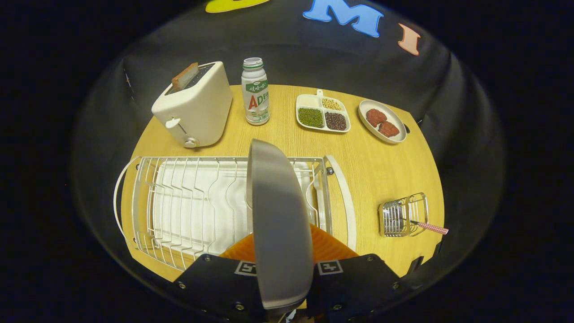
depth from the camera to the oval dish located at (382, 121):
41.5 centimetres.
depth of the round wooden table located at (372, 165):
35.0 centimetres.
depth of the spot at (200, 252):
20.7 centimetres.
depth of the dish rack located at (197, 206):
24.8 centimetres.
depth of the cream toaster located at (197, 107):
19.9 centimetres.
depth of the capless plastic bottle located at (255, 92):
24.9 centimetres.
